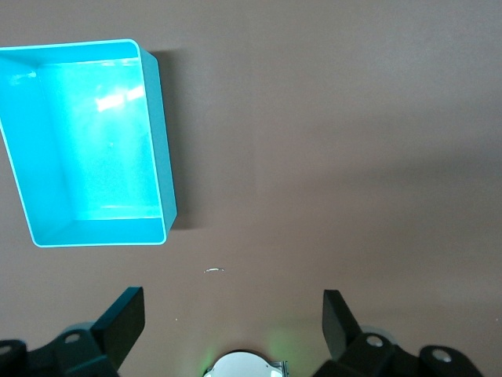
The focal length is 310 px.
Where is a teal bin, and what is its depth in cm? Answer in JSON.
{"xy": [82, 123], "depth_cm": 56.8}
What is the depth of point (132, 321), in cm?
13.9
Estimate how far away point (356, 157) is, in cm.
56.3
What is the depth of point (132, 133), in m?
0.570
